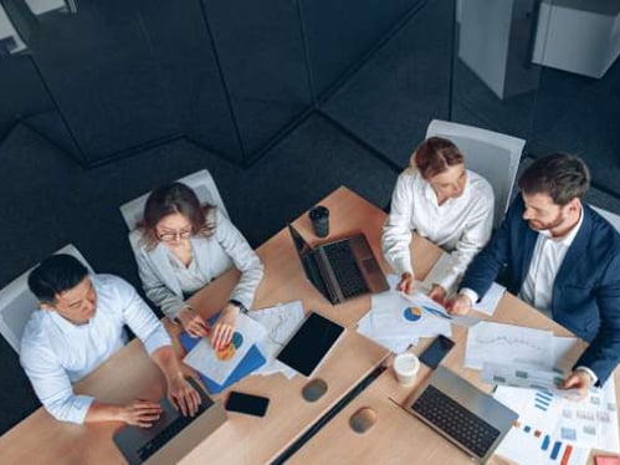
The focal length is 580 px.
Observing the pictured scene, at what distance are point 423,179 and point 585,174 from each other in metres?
0.63

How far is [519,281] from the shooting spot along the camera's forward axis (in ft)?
7.70

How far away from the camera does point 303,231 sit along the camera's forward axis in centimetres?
257

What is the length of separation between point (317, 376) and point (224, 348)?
14.8 inches

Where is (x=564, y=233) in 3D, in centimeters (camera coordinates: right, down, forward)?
(89, 0, 205)

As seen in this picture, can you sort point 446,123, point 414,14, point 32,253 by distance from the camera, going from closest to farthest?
point 446,123, point 32,253, point 414,14

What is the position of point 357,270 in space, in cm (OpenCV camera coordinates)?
(19, 15, 236)

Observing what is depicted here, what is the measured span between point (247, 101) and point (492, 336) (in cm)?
263

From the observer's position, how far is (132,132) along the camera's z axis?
439cm

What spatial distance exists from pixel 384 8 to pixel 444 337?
11.3ft

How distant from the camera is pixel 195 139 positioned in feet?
14.4

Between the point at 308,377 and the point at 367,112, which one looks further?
the point at 367,112

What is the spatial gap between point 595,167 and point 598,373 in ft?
7.11

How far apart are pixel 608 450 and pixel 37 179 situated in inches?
159

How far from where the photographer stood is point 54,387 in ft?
6.61

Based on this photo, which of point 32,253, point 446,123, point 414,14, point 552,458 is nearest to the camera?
point 552,458

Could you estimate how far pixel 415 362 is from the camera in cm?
198

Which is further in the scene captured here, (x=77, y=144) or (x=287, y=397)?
(x=77, y=144)

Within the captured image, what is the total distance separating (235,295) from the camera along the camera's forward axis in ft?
7.59

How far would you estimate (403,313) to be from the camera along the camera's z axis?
220 centimetres

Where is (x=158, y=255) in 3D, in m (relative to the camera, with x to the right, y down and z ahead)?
(-0.64, 0.10, 2.41)

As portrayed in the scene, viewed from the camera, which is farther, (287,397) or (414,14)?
(414,14)

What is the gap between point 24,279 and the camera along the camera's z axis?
2.19 metres
